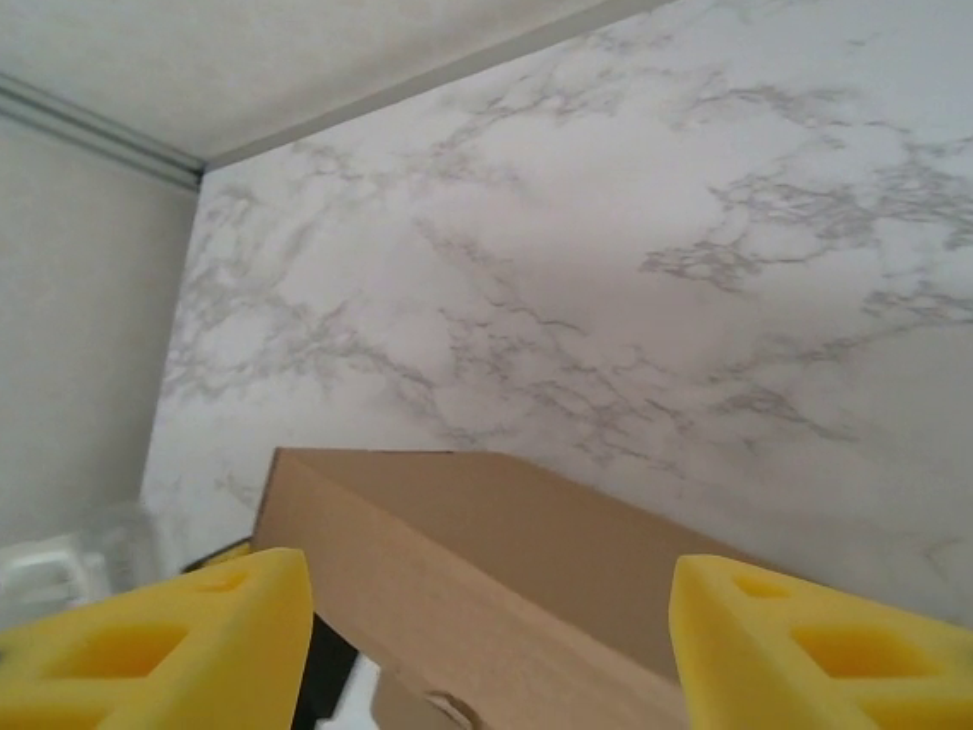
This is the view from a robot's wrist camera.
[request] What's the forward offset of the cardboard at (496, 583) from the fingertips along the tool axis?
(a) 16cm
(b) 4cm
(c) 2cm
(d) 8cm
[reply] (d)
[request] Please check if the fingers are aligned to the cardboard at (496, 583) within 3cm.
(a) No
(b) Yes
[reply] (a)
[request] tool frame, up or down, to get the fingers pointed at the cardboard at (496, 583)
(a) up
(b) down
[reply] (b)
